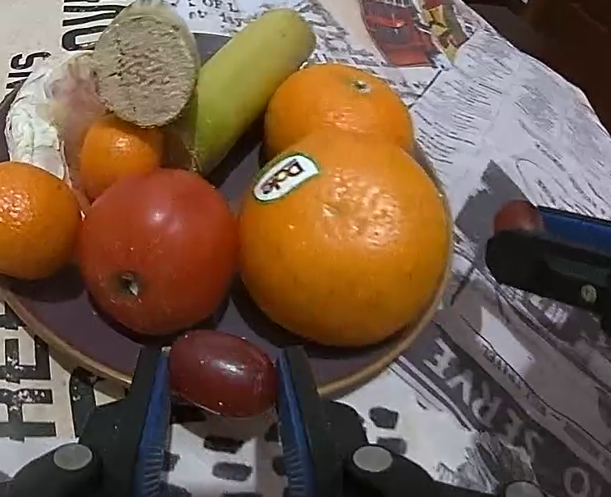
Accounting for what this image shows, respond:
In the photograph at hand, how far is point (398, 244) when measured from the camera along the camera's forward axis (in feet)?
0.459

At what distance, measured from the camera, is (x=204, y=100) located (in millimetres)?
180

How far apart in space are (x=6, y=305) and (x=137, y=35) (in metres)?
0.097

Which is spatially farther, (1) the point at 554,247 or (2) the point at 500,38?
(2) the point at 500,38

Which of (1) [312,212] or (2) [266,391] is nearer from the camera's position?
(2) [266,391]

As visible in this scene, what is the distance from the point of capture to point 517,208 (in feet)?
0.526

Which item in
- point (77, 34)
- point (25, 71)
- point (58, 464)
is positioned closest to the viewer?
point (58, 464)

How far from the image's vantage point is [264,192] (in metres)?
0.145

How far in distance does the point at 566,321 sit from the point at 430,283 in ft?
0.372

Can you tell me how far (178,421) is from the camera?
14.5 centimetres

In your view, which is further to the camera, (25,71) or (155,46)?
(25,71)

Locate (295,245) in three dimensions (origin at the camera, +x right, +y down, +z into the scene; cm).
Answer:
(-0.3, -0.1, 13.7)

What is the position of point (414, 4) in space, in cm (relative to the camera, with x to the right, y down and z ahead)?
(9.3, -19.3, 36.6)

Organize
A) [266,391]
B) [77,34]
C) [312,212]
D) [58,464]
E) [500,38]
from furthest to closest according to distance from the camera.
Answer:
[500,38] → [77,34] → [312,212] → [266,391] → [58,464]

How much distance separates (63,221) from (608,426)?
0.755 ft

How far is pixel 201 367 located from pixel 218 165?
0.115 meters

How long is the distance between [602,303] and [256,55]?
164 millimetres

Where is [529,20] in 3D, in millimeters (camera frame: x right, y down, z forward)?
(1027, -978, 1917)

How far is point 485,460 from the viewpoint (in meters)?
0.166

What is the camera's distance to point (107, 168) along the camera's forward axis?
0.151 m

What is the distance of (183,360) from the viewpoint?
0.370ft

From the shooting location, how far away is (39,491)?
0.064 meters

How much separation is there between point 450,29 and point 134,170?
30.5 centimetres
